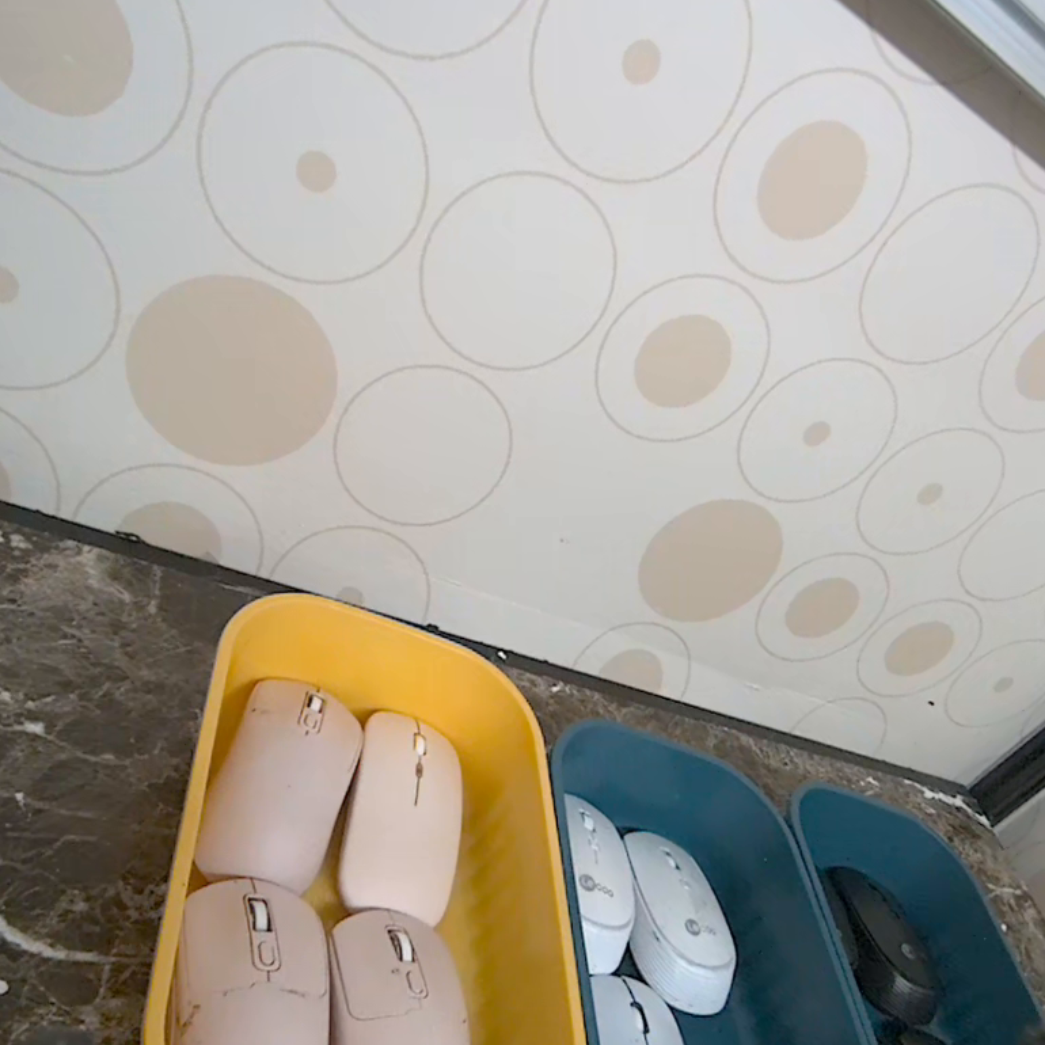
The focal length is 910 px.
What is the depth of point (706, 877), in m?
0.528
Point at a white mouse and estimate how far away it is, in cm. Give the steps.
Location: (681, 934)
Edges: (675, 843), (687, 1012)
Size in pixels = √((687 - 675)² + (1012 - 843)²) = 169 px
Real size ≈ 8.6 cm
Distance = focal length · real size / size in pixels = 910 · 8.6 / 169 = 46.3 cm
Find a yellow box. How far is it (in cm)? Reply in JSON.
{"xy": [364, 657], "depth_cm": 46.7}
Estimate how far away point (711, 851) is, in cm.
53.9
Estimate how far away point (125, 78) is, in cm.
38.8
